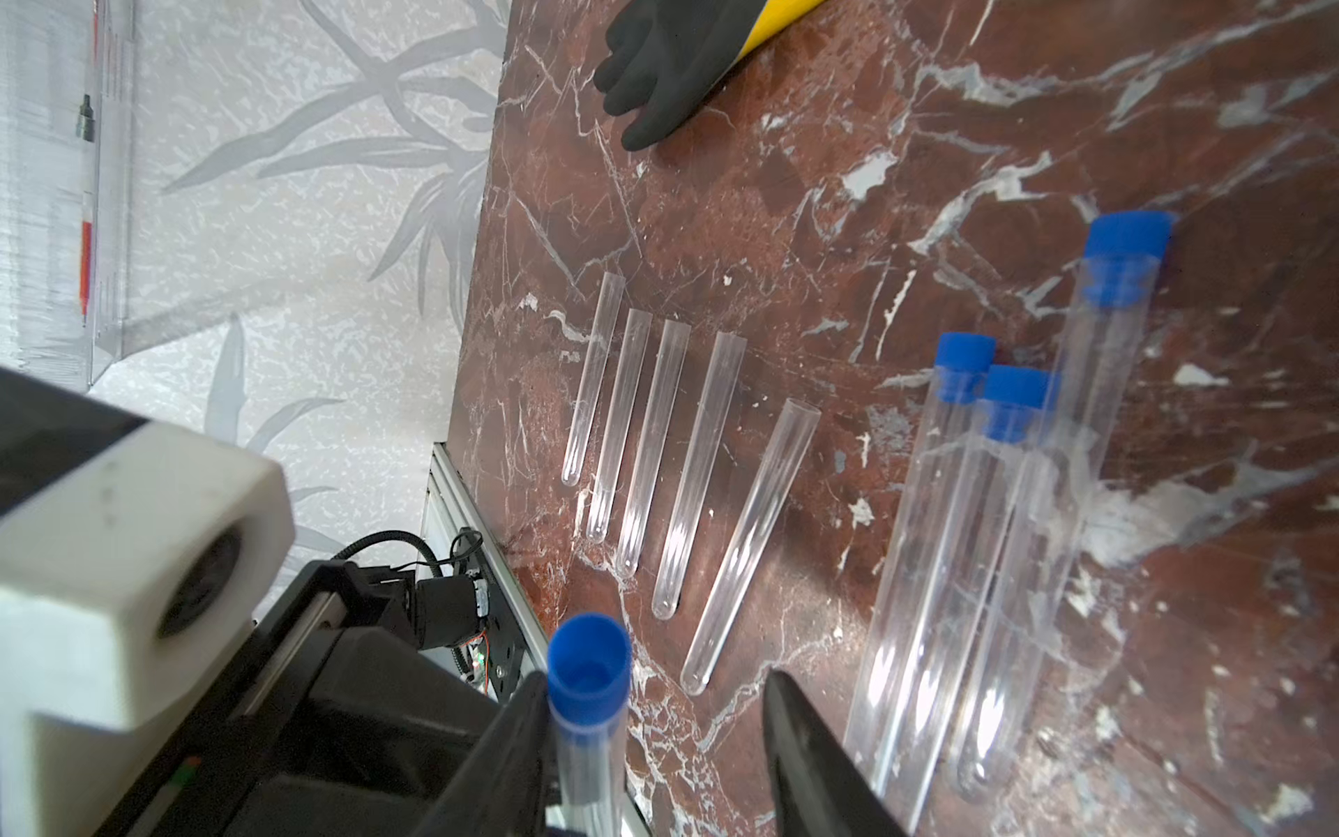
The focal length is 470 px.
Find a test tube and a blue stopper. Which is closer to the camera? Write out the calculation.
Test tube: pixel (788, 446), depth: about 20.6 cm
Blue stopper: pixel (588, 646), depth: about 8.7 cm
Depths: 8.7 < 20.6
Closer to the camera: blue stopper
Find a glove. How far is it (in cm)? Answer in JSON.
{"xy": [676, 42], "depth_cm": 24.8}
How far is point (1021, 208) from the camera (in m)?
0.147
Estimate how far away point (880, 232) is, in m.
0.182
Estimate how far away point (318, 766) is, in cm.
11.6
